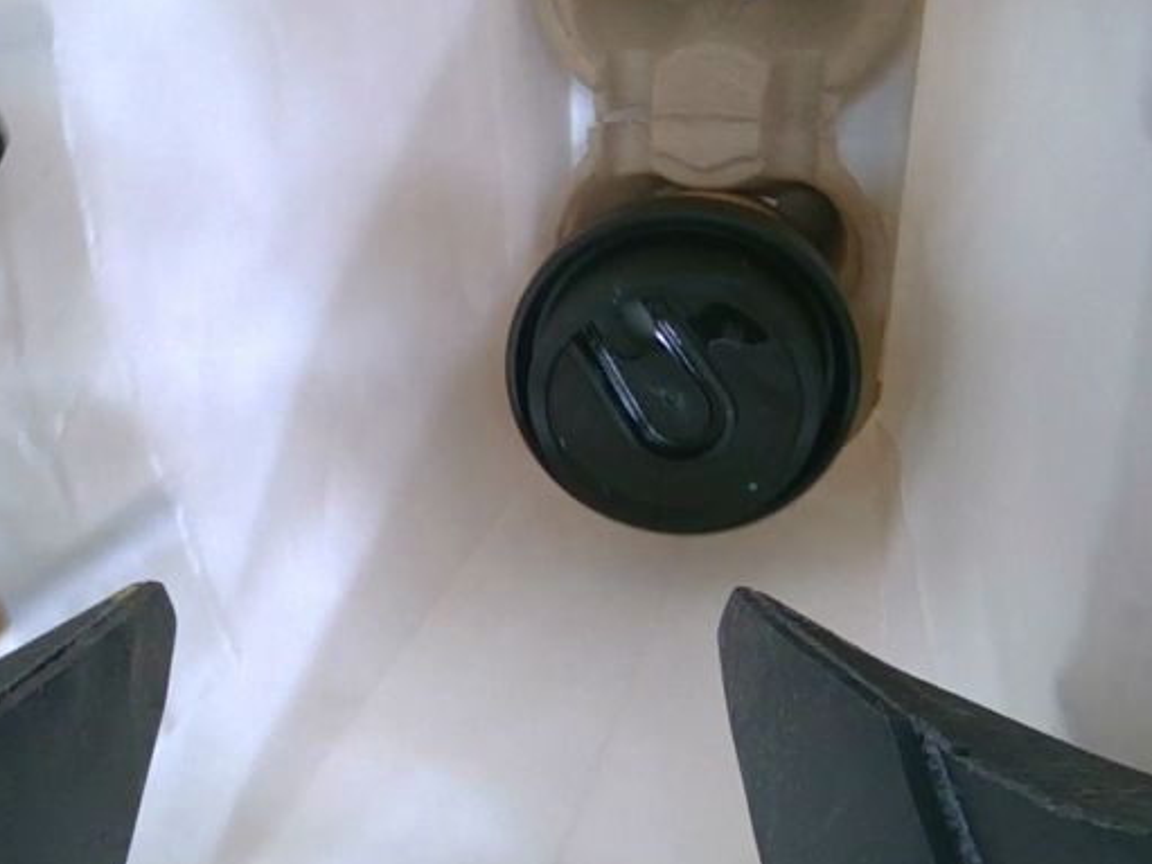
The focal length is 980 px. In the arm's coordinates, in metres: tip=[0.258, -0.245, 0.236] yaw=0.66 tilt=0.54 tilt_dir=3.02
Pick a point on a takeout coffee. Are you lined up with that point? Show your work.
Takeout coffee: at (684, 393)
Going straight down, the gripper lands at: (631, 358)
Gap right in the image ≈ 0.013 m
Gap up in the image ≈ -0.008 m
Image right, in the arm's axes = (cos(yaw), sin(yaw)) = (cos(0.66), sin(0.66)) = (0.790, 0.613)
Image up, in the arm's axes = (-sin(yaw), cos(yaw)) = (-0.613, 0.790)
Move = gap right × image right + gap up × image up = 0.013 × (0.790, 0.613) + (-0.008) × (-0.613, 0.790) = (0.015, 0.002) m
Goal = tip + move = (0.258, -0.245) + (0.015, 0.002) = (0.273, -0.243) m
Distance to move = √(0.015² + 0.002²) = 0.015 m
Lined up (within 0.02 m)? 0.015 < 0.02, so yes
